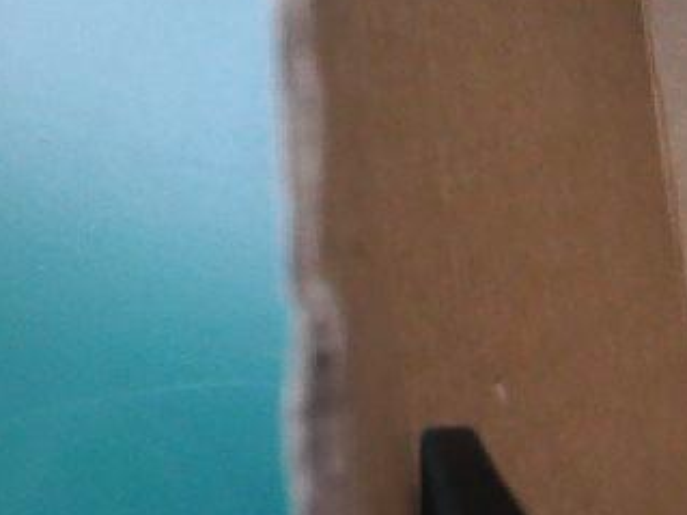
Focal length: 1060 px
- the spot at pixel x=487, y=490 distance to camera: 10.0cm
- 3D dist the spot at pixel x=52, y=78 to the spot at pixel x=289, y=494: 19.9cm
- the spot at pixel x=268, y=141 depth from viewpoint: 41.0cm
- the spot at pixel x=220, y=472 camera distance: 40.2cm
- the spot at pixel x=289, y=494 compared to the spot at pixel x=52, y=78, nearer: The spot at pixel x=289, y=494
